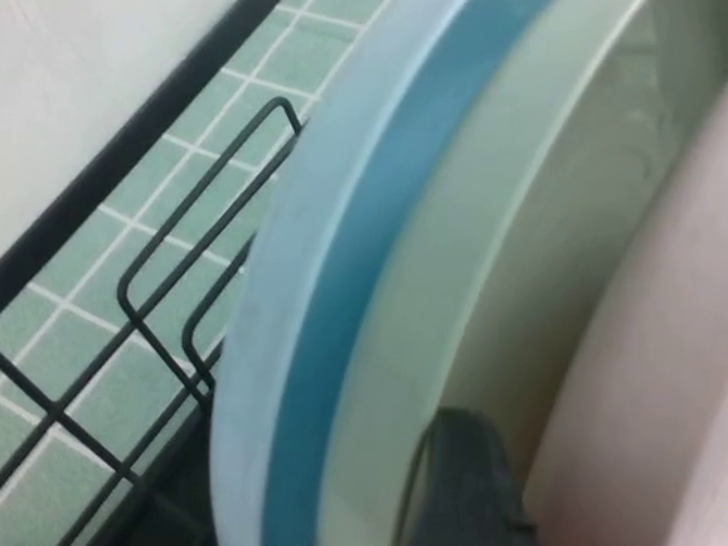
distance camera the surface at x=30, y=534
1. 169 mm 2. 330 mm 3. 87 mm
2
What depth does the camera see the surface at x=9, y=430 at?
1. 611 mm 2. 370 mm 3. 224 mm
2
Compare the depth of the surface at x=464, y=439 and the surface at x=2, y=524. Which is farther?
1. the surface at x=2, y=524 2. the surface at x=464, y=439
1
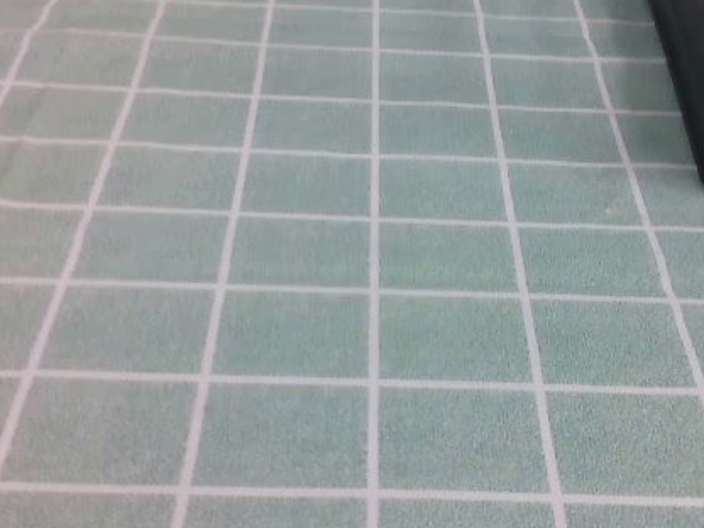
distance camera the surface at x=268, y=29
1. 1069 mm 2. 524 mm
2
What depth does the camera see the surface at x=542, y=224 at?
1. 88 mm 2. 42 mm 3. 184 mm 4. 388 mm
4
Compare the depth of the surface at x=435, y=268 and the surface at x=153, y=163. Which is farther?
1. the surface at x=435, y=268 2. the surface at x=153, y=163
2
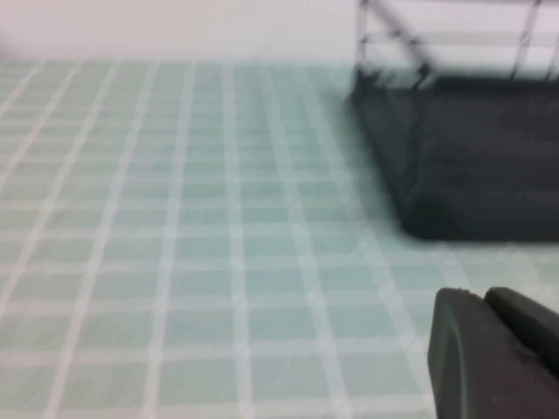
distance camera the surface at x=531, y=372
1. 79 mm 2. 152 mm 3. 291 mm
1
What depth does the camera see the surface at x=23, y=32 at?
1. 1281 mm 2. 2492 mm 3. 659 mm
3
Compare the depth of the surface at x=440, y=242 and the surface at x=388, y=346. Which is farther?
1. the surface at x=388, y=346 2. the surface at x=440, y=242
2
